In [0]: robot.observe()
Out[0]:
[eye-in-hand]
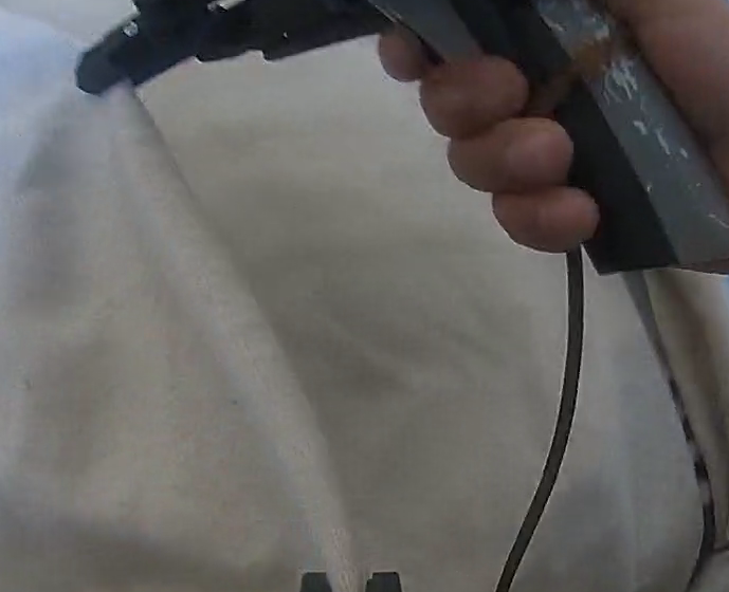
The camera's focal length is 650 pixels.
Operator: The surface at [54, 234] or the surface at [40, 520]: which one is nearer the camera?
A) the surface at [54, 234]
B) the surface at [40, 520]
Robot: B) the surface at [40, 520]
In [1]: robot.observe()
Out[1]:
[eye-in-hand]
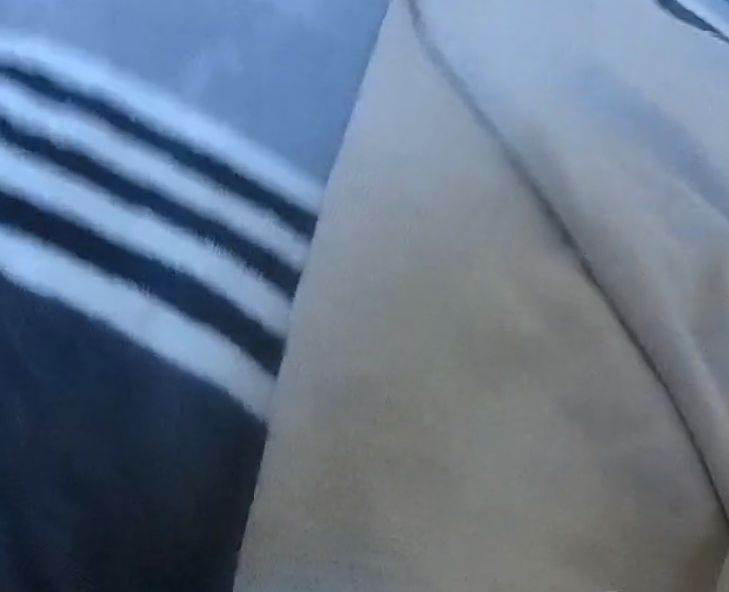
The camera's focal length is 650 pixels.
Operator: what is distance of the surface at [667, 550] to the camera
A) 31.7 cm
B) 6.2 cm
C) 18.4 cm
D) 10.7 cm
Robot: C) 18.4 cm
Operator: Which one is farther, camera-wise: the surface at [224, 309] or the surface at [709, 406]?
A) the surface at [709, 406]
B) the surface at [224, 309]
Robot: A) the surface at [709, 406]
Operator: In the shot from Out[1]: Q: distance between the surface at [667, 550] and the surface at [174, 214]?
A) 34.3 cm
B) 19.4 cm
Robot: B) 19.4 cm
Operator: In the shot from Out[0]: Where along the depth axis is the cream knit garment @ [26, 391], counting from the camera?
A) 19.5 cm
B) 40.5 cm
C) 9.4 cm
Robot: A) 19.5 cm
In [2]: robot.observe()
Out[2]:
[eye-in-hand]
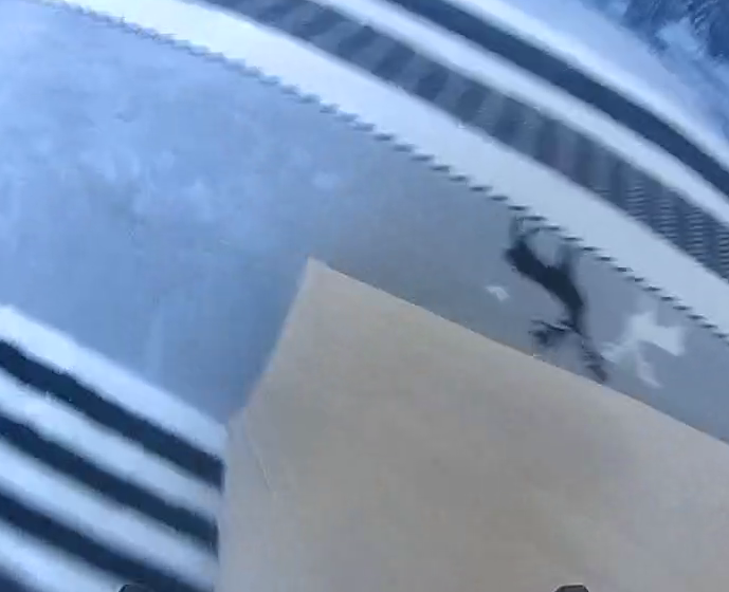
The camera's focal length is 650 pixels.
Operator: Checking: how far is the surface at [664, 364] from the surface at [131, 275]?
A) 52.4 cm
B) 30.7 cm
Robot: B) 30.7 cm
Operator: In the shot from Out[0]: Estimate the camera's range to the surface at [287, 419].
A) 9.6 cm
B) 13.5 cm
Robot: B) 13.5 cm
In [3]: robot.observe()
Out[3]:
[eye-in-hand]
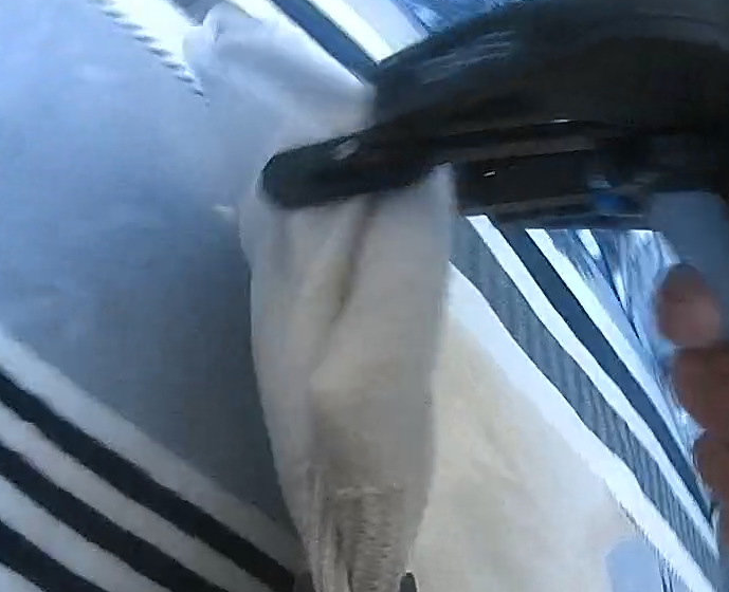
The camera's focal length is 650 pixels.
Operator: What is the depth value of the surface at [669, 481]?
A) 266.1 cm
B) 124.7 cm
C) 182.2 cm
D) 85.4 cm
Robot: D) 85.4 cm
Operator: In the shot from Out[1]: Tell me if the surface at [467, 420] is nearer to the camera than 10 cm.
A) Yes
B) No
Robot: B) No
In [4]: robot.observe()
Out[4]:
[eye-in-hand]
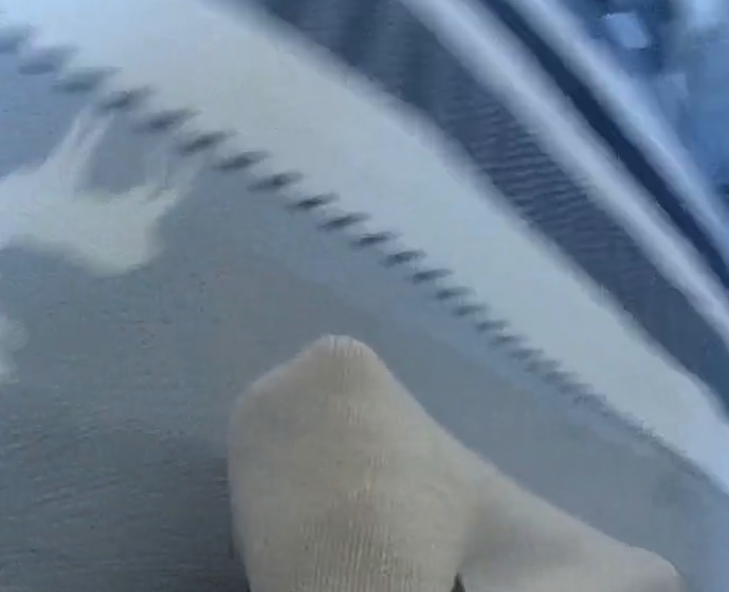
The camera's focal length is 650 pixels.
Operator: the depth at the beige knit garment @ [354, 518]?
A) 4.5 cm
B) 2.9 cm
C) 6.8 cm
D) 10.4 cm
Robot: D) 10.4 cm
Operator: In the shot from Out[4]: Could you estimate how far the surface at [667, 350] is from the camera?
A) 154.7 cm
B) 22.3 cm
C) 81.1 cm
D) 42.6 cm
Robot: D) 42.6 cm
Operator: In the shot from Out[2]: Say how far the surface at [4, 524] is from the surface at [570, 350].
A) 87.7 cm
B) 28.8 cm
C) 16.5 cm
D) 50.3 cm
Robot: B) 28.8 cm
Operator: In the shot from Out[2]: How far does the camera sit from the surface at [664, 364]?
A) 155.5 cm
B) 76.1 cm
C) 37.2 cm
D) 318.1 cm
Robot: C) 37.2 cm
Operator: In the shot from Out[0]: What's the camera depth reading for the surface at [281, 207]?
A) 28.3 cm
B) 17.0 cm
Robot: A) 28.3 cm
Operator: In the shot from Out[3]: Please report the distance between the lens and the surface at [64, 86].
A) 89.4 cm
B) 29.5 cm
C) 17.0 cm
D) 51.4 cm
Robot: B) 29.5 cm
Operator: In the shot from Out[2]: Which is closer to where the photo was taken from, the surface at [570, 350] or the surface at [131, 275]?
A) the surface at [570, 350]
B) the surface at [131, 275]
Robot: B) the surface at [131, 275]
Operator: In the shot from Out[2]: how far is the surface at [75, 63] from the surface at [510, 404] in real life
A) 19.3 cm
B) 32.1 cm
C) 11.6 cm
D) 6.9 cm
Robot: B) 32.1 cm
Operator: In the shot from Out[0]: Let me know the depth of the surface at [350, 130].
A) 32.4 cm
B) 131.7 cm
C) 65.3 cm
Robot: A) 32.4 cm
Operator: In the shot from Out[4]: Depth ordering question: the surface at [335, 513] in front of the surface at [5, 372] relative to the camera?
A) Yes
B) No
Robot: A) Yes
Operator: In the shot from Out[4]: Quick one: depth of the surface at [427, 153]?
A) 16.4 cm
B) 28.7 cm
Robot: B) 28.7 cm
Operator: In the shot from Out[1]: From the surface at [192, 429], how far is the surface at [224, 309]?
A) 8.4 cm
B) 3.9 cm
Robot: B) 3.9 cm
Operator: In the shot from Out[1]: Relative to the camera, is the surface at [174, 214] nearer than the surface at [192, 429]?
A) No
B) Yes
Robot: A) No
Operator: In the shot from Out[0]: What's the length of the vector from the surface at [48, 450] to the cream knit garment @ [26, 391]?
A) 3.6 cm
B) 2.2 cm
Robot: B) 2.2 cm
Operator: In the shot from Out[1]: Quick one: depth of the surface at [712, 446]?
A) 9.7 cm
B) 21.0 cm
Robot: B) 21.0 cm
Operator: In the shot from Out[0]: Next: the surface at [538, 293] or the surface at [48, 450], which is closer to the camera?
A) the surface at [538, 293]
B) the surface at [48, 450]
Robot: B) the surface at [48, 450]
